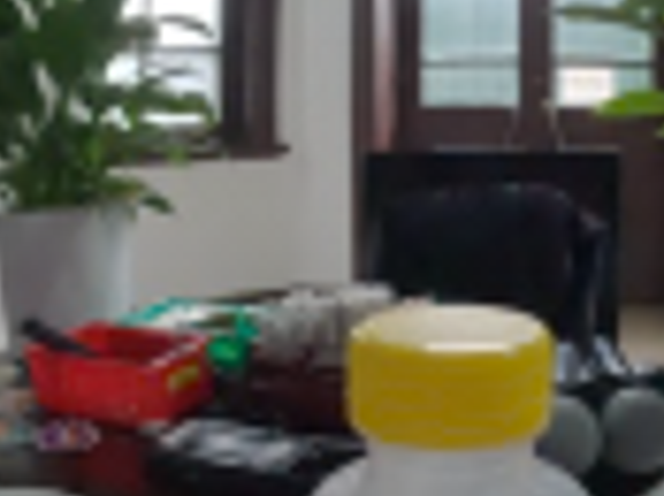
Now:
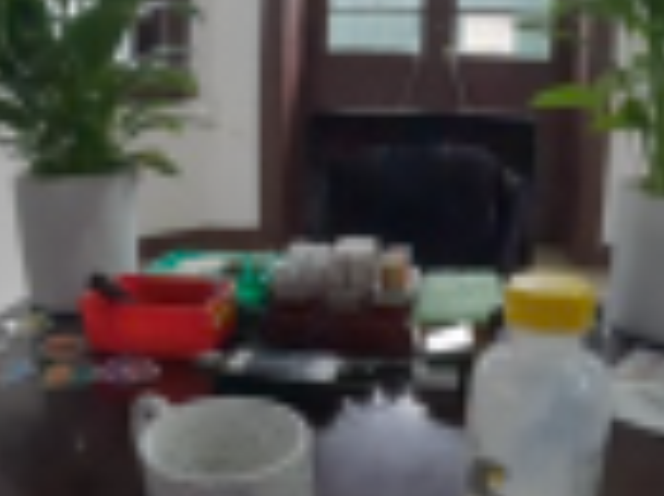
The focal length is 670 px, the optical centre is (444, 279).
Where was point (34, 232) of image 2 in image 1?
[8, 273]
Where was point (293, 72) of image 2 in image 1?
[387, 128]
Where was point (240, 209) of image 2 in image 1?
[331, 268]
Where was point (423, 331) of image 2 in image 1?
hidden
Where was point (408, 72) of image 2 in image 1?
[507, 126]
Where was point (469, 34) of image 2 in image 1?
[568, 86]
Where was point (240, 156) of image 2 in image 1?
[333, 215]
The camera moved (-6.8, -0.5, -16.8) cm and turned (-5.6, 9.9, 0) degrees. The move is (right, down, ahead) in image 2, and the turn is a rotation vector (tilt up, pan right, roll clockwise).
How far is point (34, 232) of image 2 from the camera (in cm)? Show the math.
Match in image 1: (8, 273)
Lens distortion: too large to triangulate
Depth by eye ≈ 65.0 cm
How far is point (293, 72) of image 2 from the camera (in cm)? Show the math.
Match in image 1: (387, 128)
Lens distortion: too large to triangulate
Depth by eye ≈ 329.6 cm
